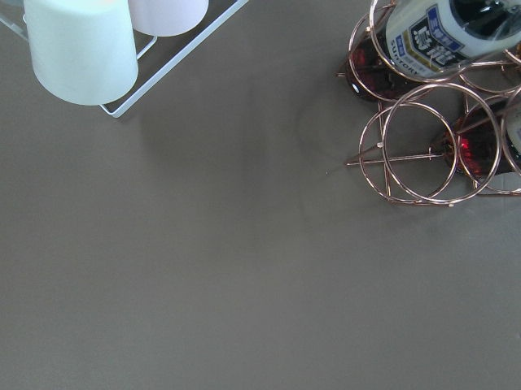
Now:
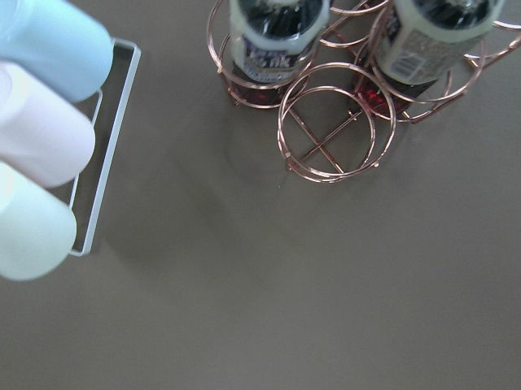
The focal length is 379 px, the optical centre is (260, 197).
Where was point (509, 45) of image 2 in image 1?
out of view
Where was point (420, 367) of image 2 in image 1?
out of view
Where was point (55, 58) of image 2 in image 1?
out of view
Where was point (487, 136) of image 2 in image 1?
out of view
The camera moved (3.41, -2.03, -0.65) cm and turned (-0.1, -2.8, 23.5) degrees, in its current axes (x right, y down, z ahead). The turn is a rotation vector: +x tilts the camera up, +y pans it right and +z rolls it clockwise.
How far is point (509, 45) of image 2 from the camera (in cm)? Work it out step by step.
Same point in image 1: out of view, so can't triangulate
Depth by eye: about 37.9 cm
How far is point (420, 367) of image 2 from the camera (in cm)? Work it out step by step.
Same point in image 1: out of view, so can't triangulate
Depth by eye: about 38.1 cm
